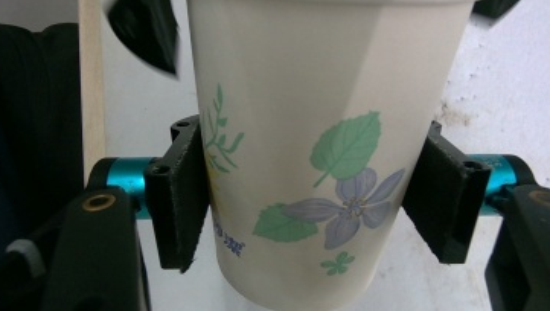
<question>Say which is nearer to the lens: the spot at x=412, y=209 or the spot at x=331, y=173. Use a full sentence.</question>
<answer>Of the two, the spot at x=412, y=209 and the spot at x=331, y=173, the one nearest the camera is the spot at x=331, y=173.</answer>
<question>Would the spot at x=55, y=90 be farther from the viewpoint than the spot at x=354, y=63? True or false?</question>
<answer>true</answer>
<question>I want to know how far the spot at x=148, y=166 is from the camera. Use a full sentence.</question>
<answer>Along the camera's viewing axis, the spot at x=148, y=166 is 63 millimeters out.</answer>
